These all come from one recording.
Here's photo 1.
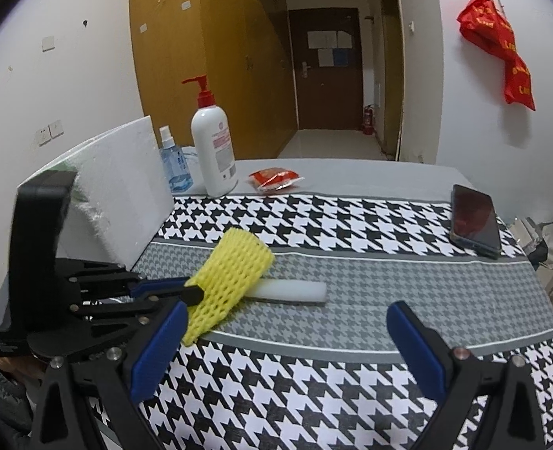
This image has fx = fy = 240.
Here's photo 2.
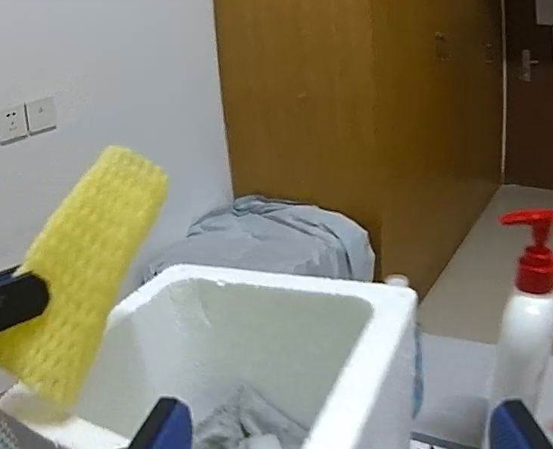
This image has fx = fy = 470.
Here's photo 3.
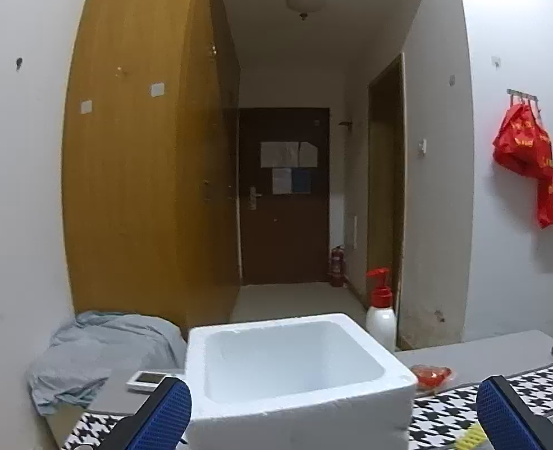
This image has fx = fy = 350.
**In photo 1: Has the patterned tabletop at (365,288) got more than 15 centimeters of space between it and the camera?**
yep

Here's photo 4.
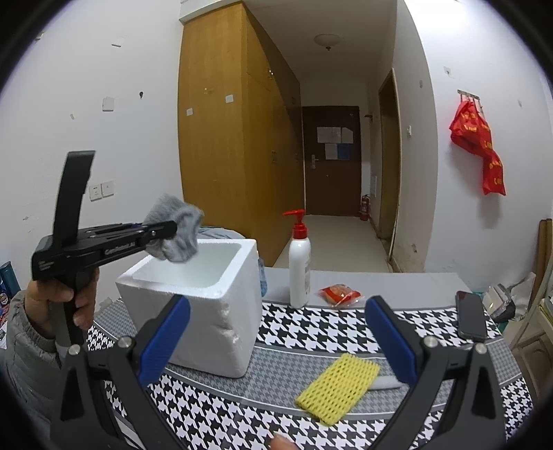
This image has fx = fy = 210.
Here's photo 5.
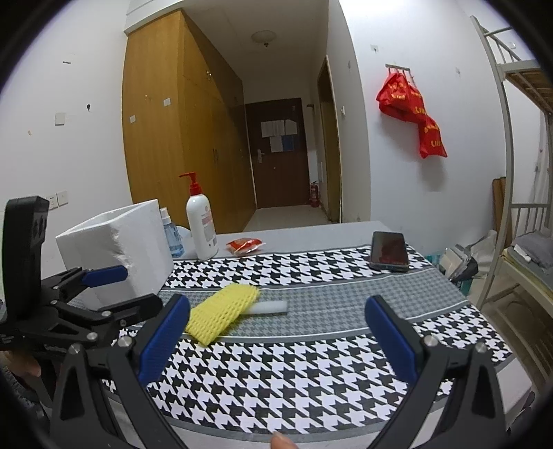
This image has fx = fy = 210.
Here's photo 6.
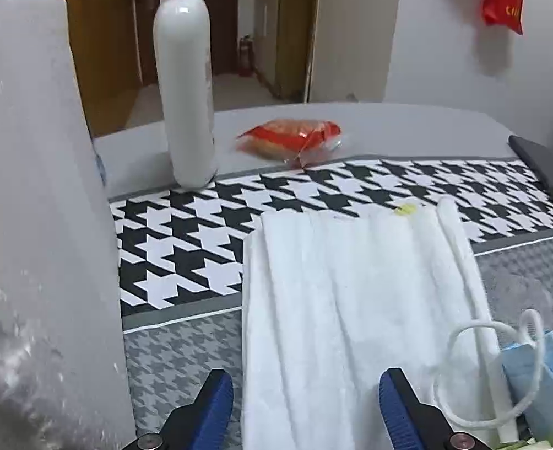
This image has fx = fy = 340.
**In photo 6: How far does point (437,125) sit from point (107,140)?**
It comes to 39.7 centimeters.

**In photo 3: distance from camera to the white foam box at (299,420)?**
Depth: 20.5 centimeters.

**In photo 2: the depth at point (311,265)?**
126.7 centimeters, roughly.

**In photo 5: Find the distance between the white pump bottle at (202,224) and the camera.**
43.3 centimeters.

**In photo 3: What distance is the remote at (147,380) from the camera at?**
I'd estimate 50.3 centimeters.

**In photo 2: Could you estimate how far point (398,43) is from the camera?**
It's 141.8 centimeters away.

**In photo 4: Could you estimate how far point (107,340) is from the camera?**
The camera is 29.5 centimeters from point (107,340).

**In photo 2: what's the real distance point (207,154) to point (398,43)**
Straight line: 74.7 centimeters.

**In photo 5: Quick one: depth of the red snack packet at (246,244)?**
The camera is 45.7 centimeters from the red snack packet at (246,244).

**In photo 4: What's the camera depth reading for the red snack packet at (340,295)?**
I'd estimate 41.5 centimeters.

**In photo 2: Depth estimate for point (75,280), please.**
17.9 centimeters from the camera.

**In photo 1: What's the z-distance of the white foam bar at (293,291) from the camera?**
The depth is 19.9 centimeters.

